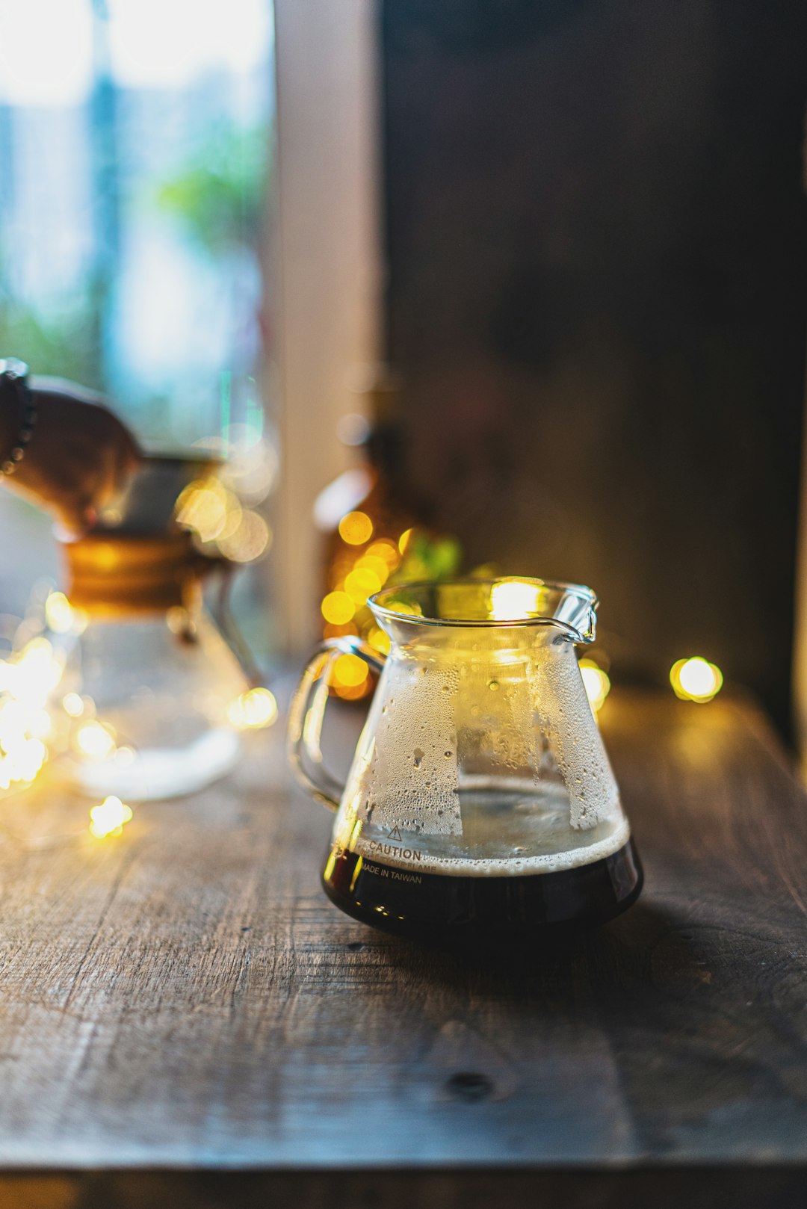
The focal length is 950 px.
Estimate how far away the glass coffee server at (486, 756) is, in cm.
53.0
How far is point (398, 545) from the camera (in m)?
1.075
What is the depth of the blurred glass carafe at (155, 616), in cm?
76.5
